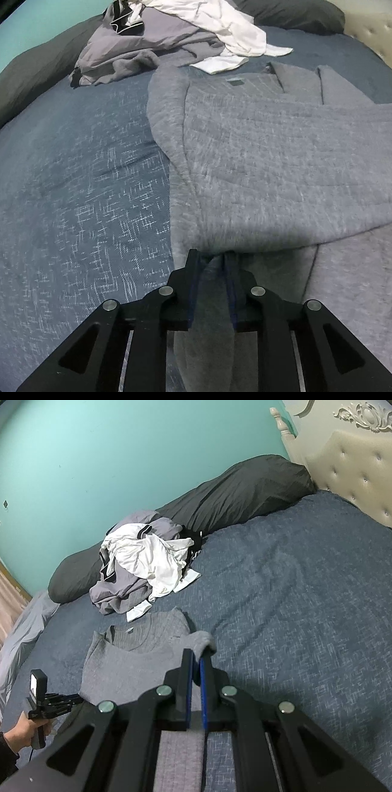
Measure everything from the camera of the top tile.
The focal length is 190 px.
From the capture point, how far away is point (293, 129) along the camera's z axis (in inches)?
6.52

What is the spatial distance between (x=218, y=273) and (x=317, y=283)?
0.076 metres

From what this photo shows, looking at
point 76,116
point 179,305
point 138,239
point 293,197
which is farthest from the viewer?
point 76,116

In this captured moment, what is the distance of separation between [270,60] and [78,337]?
0.488 metres

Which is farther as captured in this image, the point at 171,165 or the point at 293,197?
the point at 171,165

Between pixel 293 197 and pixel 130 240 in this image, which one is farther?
pixel 130 240

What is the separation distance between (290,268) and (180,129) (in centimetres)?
14.7

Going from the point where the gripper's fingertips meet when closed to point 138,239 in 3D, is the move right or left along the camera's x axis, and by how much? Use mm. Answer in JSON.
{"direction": "left", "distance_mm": 61}

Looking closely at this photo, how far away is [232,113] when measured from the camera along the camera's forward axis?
183 millimetres

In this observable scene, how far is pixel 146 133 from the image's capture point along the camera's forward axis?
214mm

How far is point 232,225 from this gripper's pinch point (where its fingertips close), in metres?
0.026

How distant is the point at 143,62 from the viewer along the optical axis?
0.962 ft

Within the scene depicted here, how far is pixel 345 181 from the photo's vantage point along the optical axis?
0.131 metres

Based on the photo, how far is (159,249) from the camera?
14.6cm

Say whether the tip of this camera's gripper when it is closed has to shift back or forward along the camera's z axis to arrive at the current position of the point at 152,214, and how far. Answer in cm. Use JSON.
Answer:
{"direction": "forward", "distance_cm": 3.4}

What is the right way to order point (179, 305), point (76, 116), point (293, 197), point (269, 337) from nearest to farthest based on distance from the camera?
1. point (269, 337)
2. point (179, 305)
3. point (293, 197)
4. point (76, 116)

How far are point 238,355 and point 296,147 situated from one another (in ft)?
0.598

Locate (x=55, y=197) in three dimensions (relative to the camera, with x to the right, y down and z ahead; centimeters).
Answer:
(-18.4, -0.1, 19.1)

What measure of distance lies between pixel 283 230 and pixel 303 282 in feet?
0.140

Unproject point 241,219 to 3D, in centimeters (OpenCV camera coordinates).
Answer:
(3.0, 1.6, 12.2)

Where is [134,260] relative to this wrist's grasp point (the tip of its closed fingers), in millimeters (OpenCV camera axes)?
(-63, 12, 16)

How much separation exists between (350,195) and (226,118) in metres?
0.143

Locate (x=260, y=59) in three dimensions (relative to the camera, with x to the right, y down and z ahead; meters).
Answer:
(0.133, -0.305, 0.312)

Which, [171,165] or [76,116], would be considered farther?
[76,116]

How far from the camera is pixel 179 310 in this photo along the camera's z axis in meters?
0.068

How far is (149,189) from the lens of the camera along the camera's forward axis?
0.175 metres

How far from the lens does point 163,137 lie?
0.166 m
